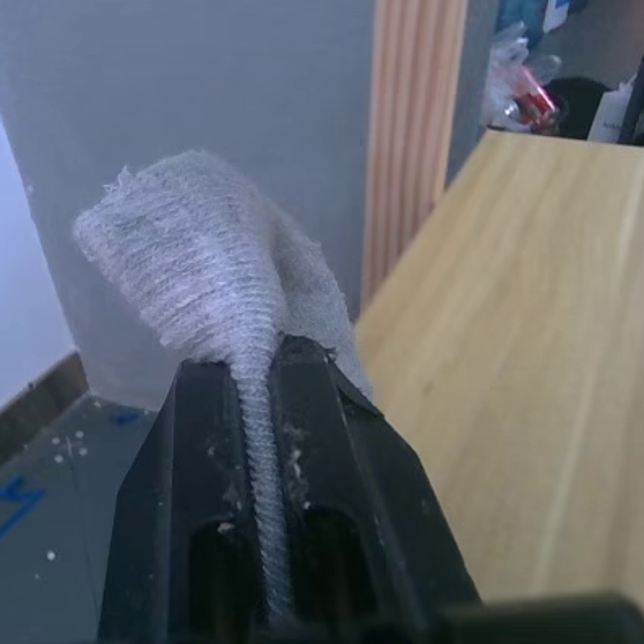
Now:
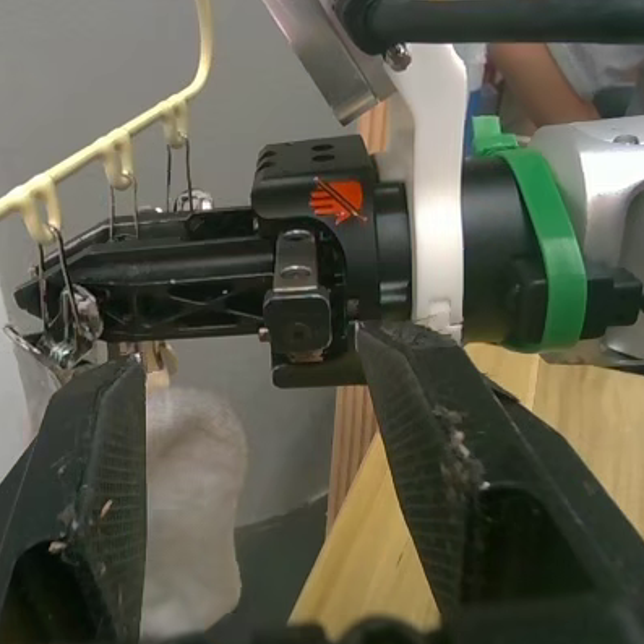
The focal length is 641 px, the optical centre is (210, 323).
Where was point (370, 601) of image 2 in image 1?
hidden
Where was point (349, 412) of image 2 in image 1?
[393, 235]
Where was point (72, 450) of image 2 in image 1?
on the gripper
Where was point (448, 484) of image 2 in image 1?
on the gripper
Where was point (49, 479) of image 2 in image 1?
on the gripper
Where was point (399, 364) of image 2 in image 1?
on the gripper
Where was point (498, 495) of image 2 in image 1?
on the gripper
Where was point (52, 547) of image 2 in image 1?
on the gripper
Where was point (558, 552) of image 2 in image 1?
on the gripper
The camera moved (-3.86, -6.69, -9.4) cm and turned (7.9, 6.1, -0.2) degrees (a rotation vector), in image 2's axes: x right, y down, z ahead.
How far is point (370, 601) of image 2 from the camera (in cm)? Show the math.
Same point in image 1: hidden, so can't triangulate
Depth by eye: about 36.2 cm
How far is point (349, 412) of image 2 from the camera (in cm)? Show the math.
Same point in image 1: (393, 235)
Lens distortion: small
With the camera's turn undone = (393, 235) rotated by (-7.9, -6.1, 0.2) degrees = (320, 326)
Disparity in y = 326 - 412 = -86 px
Pixels from centre = 326 - 323 = 3 px
Depth = (focal length * move down - pixels from centre * move ahead) / disparity = (641 * (-6.69) - 3 * (-9.4)) / (-86) = (-4288.29 - (-28.2)) / (-86) = -4260.09 / (-86) = 49.5 cm
